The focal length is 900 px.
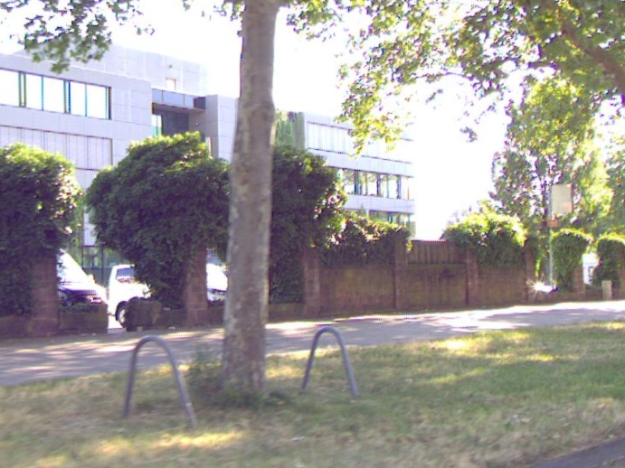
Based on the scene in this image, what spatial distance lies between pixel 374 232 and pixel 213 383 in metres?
18.9

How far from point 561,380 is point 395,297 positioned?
17.9 metres

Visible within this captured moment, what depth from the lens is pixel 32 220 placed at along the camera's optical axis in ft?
56.5

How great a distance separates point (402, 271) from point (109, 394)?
20.5 metres

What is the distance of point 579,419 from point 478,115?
2174 cm

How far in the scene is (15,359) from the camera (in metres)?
12.7

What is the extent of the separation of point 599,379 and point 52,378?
6284 millimetres

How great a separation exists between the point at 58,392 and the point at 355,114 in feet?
75.9

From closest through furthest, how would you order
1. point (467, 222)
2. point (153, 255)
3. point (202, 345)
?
point (202, 345) → point (153, 255) → point (467, 222)

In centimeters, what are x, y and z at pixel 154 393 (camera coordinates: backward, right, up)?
(-898, -158, -156)

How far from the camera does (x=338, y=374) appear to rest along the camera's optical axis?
37.7 feet

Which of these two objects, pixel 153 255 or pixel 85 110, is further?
pixel 85 110

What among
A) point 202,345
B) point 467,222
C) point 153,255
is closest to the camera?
point 202,345

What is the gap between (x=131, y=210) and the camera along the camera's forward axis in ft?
68.4

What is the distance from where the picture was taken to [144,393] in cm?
893

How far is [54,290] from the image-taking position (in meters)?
21.1

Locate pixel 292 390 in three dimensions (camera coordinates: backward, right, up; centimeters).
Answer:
(-945, -22, -155)

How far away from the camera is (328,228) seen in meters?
26.2

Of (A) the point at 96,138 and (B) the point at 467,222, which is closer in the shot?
(B) the point at 467,222

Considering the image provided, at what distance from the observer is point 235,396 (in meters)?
8.64

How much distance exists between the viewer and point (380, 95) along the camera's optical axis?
28812 mm

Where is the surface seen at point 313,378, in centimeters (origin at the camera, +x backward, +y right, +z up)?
(-1106, -1, -166)

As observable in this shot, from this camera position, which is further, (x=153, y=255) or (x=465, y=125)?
(x=465, y=125)
